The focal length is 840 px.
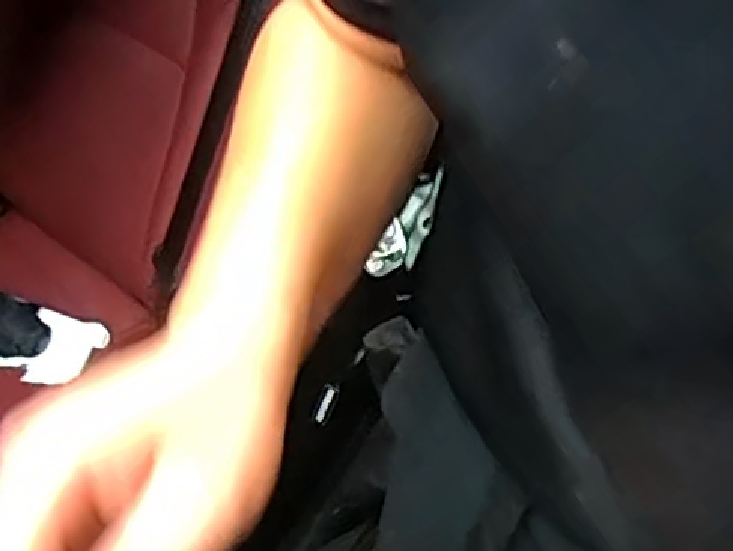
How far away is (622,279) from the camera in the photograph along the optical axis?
264mm

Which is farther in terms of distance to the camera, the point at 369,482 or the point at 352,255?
the point at 369,482

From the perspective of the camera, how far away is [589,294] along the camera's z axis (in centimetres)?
28.2

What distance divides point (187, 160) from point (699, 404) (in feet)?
2.377

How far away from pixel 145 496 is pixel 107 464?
1.5 centimetres

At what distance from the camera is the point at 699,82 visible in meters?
0.215

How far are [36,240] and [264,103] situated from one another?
2.992 feet

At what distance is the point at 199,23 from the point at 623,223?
75.2 centimetres

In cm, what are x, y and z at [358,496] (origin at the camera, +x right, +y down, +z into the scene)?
(-1.0, 27.9, 106.1)

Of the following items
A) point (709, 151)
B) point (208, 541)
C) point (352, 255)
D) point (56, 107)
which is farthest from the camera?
point (56, 107)

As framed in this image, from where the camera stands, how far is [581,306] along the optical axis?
11.42 inches

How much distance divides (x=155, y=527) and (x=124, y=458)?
0.022 metres

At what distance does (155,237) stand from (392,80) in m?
0.622

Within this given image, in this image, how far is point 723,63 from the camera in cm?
20.9

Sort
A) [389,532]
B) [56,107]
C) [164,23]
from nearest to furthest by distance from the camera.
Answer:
[389,532] → [164,23] → [56,107]

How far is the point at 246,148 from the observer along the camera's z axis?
15.41 inches

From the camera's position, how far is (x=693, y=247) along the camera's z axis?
0.240m

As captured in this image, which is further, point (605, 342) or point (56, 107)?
point (56, 107)

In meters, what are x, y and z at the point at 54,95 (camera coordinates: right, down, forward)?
(-0.443, -0.256, 1.170)

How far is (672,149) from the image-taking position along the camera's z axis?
229 millimetres

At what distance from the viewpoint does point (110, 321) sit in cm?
107.3

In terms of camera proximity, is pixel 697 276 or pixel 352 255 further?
pixel 352 255

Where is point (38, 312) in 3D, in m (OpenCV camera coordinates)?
(-0.412, 0.046, 1.029)
